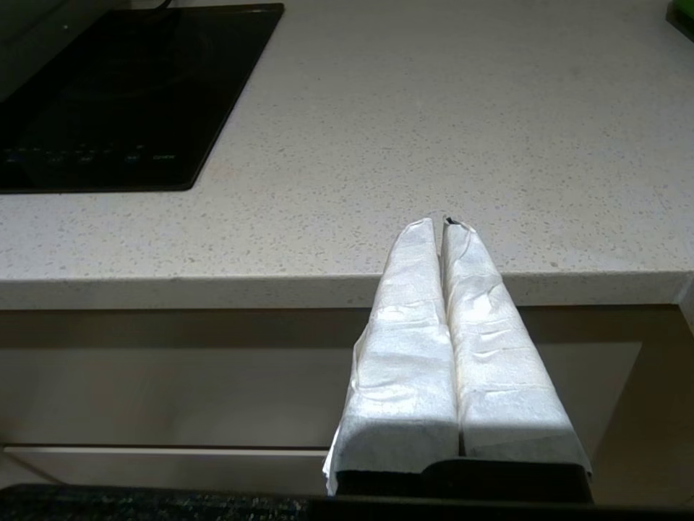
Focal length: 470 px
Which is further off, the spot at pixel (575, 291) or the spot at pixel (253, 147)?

the spot at pixel (253, 147)

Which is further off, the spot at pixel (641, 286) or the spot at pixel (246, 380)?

the spot at pixel (246, 380)

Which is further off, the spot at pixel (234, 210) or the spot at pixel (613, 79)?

the spot at pixel (613, 79)

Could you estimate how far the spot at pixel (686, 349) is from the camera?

0.275 m

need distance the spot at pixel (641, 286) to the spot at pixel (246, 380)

0.277 m

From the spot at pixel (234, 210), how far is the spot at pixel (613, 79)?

0.350 m

